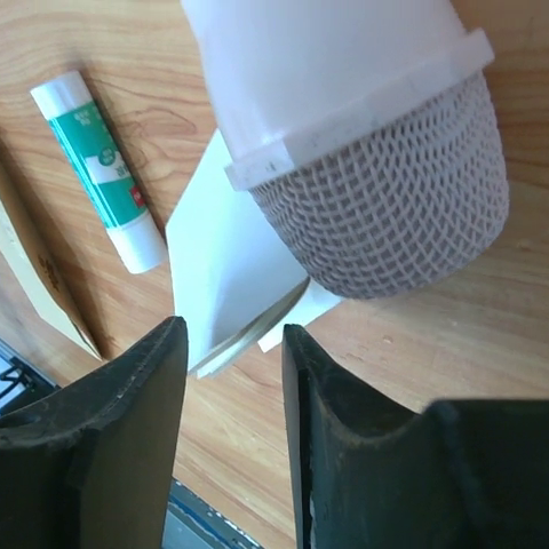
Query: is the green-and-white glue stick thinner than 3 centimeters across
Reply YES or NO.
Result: YES.
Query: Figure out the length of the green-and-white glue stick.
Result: Roughly 8.1 centimeters.
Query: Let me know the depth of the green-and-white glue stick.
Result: Roughly 17.9 centimeters.
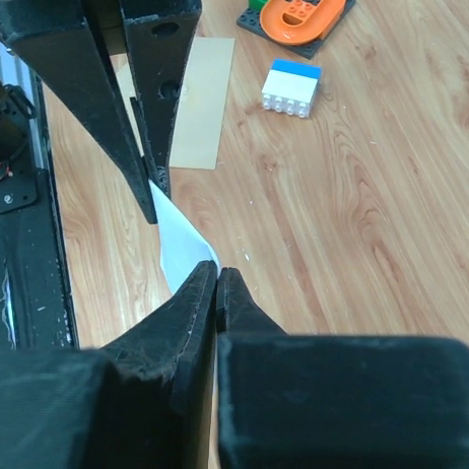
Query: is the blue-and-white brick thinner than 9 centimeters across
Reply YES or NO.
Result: YES.
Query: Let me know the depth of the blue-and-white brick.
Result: Roughly 56.4 centimeters.
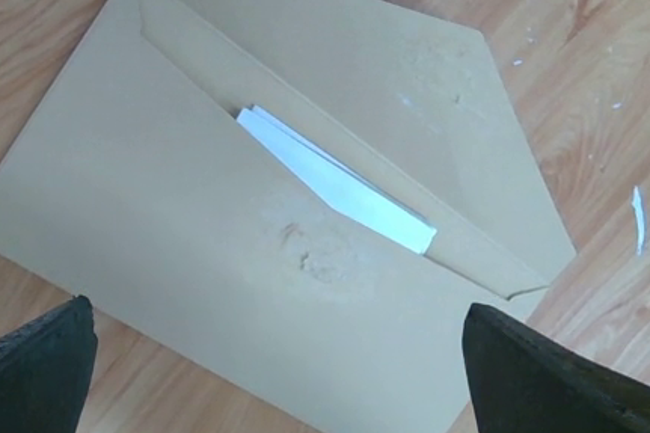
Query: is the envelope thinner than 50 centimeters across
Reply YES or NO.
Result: YES.
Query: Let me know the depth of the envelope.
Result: Roughly 24.3 centimeters.
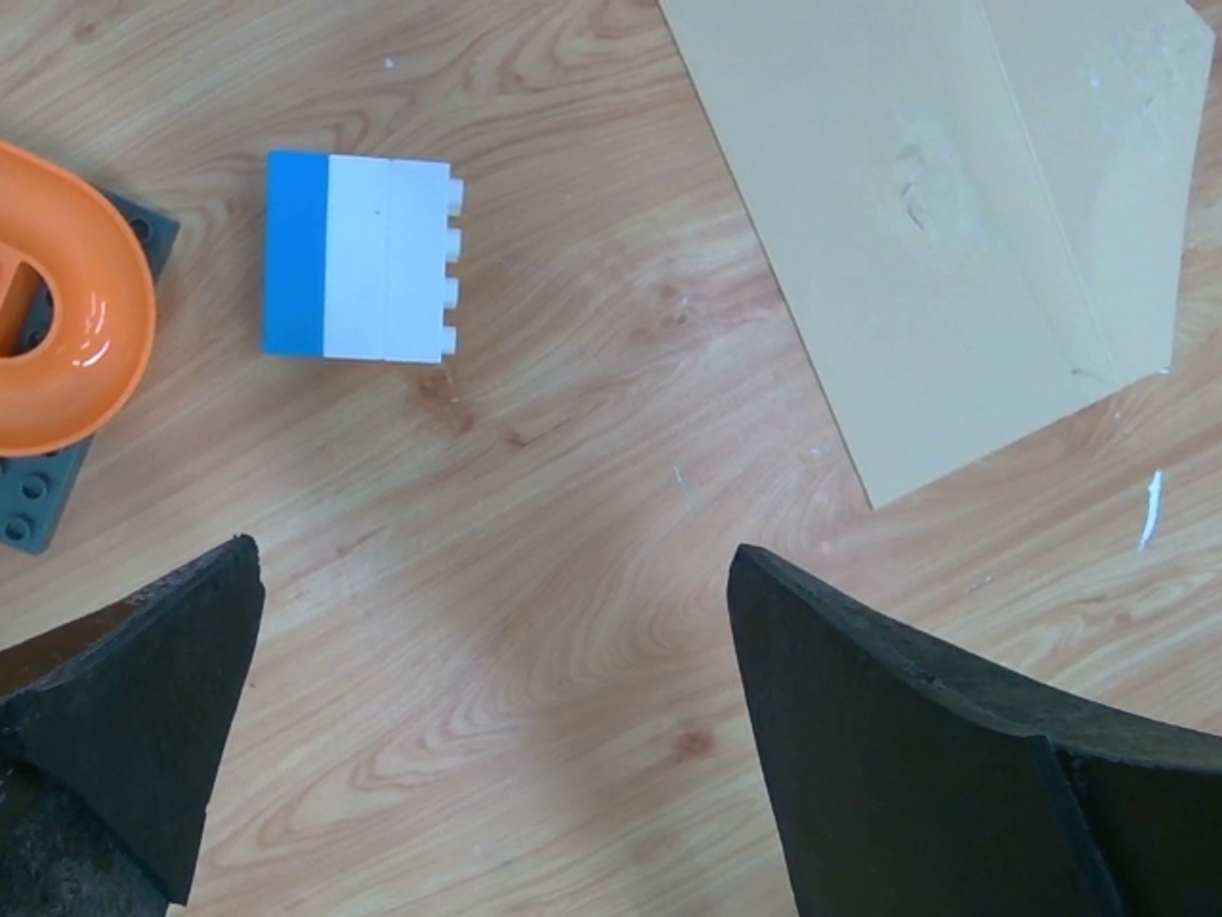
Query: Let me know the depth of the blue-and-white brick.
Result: Roughly 26.6 centimeters.
